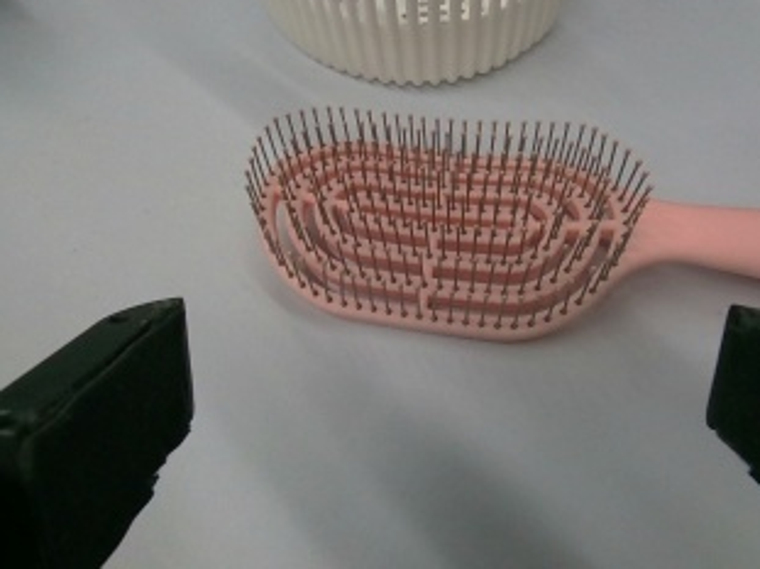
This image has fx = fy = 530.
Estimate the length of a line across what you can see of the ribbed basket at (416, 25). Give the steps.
Real span ≈ 11.5 cm
Edges: (284, 34), (548, 34)
Span in the image = 548 - 284 = 264 px
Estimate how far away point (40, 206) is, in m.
0.213
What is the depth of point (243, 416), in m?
0.159
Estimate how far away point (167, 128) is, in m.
0.228
